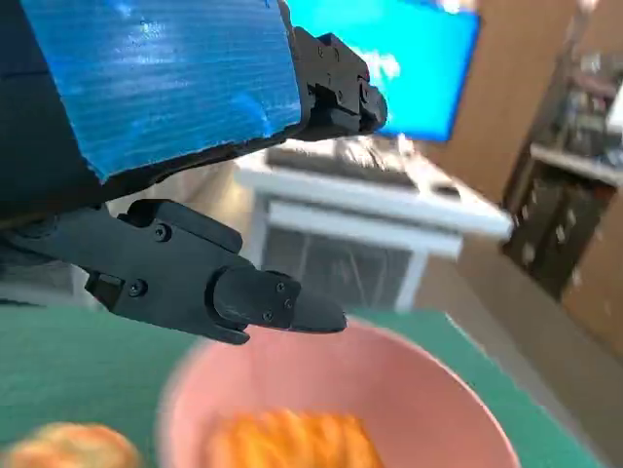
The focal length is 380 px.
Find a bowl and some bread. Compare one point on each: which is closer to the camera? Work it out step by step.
Bowl: at (409, 379), depth ≈ 29.5 cm
Bread: at (286, 439), depth ≈ 22.0 cm
Comparison: 22.0 < 29.5
Closer: bread
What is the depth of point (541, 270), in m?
2.541
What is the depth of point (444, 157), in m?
3.202
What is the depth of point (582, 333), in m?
2.045
